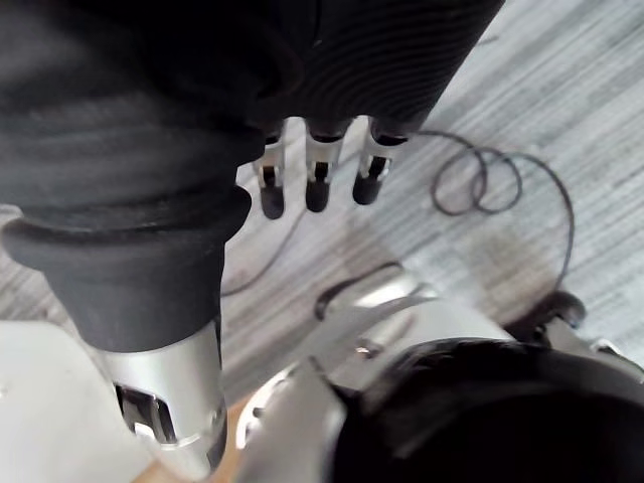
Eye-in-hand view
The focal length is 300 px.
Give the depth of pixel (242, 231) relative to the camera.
about 62.1 cm
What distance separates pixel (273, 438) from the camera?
about 15.4 cm
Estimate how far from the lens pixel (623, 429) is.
about 13.2 cm
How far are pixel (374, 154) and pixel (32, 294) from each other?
about 93.7 cm
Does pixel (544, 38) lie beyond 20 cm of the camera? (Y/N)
Y
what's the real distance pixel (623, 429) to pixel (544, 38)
about 62.7 cm
